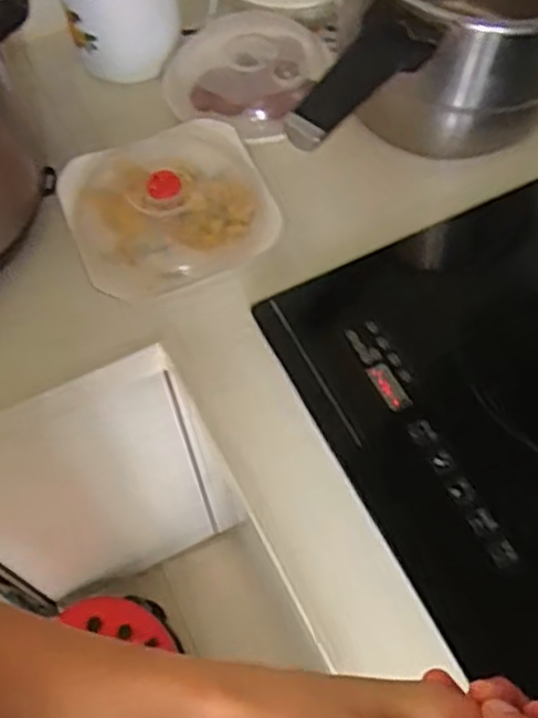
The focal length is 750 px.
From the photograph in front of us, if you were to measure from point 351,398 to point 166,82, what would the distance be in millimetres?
392

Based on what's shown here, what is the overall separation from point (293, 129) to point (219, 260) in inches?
6.13

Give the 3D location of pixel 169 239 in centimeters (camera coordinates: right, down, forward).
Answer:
(-9.1, -10.9, 67.3)

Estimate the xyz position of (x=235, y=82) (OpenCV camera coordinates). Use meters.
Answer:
(-0.034, -0.276, 0.745)

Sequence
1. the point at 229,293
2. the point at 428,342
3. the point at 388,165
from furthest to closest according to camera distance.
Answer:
the point at 428,342 → the point at 388,165 → the point at 229,293

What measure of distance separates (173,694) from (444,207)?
0.54m

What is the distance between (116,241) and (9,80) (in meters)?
0.22

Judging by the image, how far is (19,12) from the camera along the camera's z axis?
55.7 centimetres

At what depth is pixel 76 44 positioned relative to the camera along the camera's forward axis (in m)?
0.76

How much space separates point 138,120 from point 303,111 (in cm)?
29.6

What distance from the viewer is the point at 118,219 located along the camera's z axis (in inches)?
26.47

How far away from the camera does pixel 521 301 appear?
762mm

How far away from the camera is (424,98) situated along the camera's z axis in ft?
2.18

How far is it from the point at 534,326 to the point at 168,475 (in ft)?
1.64

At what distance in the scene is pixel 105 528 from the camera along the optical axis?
40.89 inches

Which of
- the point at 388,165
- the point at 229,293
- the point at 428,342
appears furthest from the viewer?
the point at 428,342

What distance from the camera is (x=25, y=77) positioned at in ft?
2.52

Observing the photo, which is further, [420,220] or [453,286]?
[453,286]

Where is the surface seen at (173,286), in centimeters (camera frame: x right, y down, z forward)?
(-8.2, -6.2, 63.8)

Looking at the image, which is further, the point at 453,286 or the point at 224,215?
the point at 453,286

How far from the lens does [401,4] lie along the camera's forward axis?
1.935ft

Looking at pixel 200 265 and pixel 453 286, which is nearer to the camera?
pixel 200 265

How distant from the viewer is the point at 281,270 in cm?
64.7
